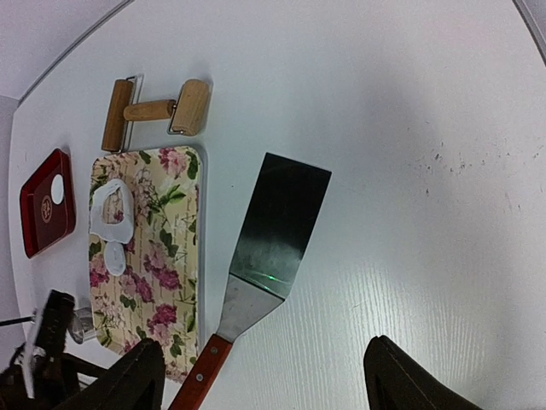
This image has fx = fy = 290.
<question>What distance is pixel (393, 337) from the camera at, in millimetres? A rough figure will do. Tell me briefly.</question>
<answer>The distance between the lens and pixel (393, 337) is 239 mm.</answer>
<question>Pixel (177, 260) vs pixel (30, 196), which is nearer the lens? Use a full sentence.</question>
<answer>Of pixel (177, 260) and pixel (30, 196), the shallower in depth is pixel (177, 260).</answer>
<question>Measure pixel (393, 337) to pixel (46, 216), straight line. [millimetres] A rough figure will do. Tell me briefly.</question>
<answer>The estimated distance from pixel (46, 216) to pixel (393, 337) is 625 mm.</answer>
<question>How far is pixel (30, 196) away from pixel (270, 58), in millimetres? A rough figure will do. Tell me briefly.</question>
<answer>The 3D distance between pixel (30, 196) and pixel (270, 58) comes to 611 mm.</answer>
